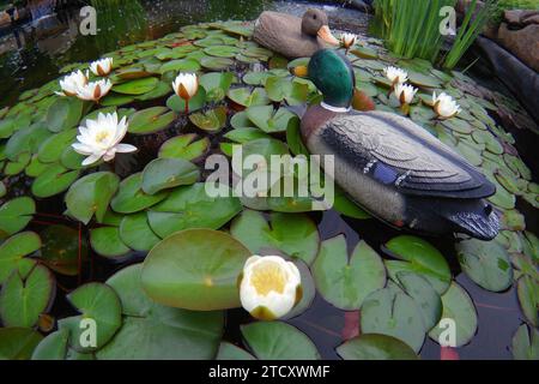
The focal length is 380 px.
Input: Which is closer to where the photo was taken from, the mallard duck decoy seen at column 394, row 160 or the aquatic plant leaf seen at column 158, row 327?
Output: aquatic plant leaf
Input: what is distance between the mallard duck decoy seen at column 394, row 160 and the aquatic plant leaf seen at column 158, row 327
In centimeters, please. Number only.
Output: 37.8
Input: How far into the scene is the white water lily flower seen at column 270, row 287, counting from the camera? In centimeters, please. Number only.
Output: 41.6
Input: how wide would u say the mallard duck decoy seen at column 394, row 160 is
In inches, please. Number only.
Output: 5.5
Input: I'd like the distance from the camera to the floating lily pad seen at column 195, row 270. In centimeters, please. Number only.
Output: 47.5
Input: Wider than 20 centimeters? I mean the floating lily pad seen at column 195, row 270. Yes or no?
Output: no
